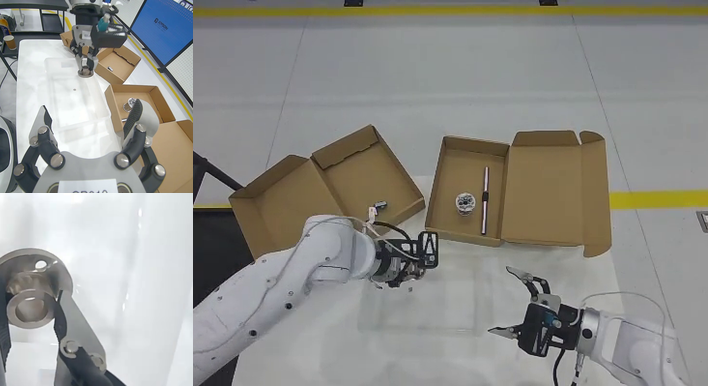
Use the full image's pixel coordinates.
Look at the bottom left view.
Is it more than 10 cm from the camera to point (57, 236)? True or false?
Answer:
true
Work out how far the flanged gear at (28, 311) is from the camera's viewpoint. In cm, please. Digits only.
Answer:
12.9
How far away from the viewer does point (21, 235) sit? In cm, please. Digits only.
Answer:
24.4
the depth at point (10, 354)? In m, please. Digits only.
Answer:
0.281
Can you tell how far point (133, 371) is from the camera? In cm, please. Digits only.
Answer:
34.0
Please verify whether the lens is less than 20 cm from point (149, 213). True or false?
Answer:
false
